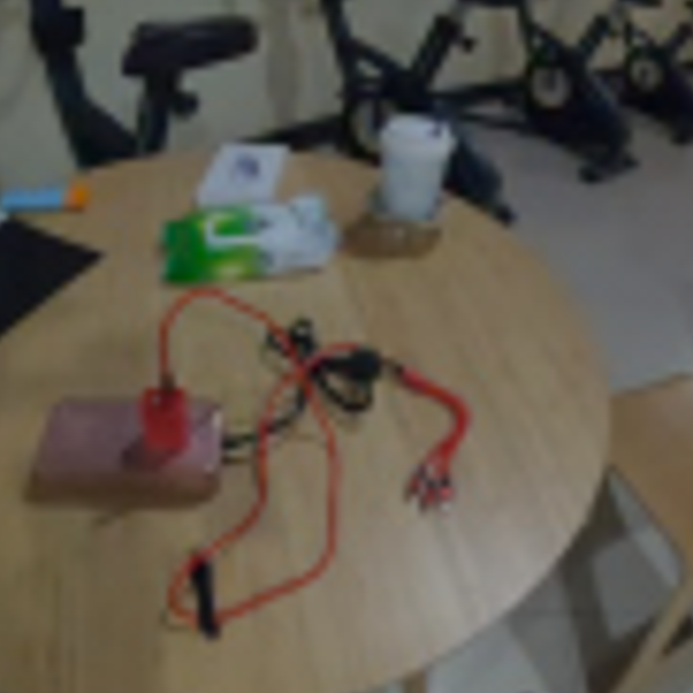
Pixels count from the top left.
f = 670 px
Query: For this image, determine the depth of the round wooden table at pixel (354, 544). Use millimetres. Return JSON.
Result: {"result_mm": 508}
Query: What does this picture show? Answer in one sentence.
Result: A blurry view of a round wooden table with a red cable, a pinkish device, a packet and a cup on it, with exercise bikes in the background.
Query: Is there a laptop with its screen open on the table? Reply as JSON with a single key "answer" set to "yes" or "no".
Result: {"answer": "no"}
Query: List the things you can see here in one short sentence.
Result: There is a pinkish box-like device, red and black cables, a green and white packet, a white cup with a lid, a small white card or box, and exercise bikes behind a wooden table.
